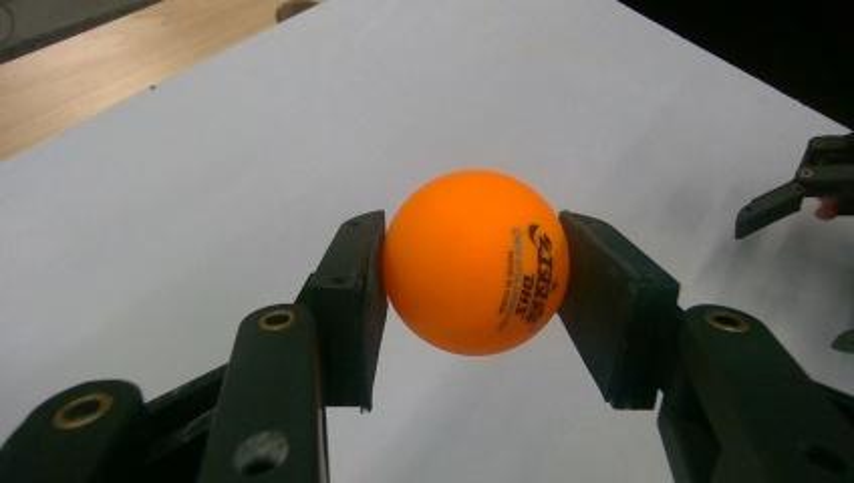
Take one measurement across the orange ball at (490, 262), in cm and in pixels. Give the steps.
Real size ≈ 3.8 cm
Edges: (383, 262), (568, 262)
Apparent size = 568 - 383 = 185 px
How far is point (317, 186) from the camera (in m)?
0.276
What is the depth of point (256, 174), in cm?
27.4
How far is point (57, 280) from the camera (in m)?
0.225
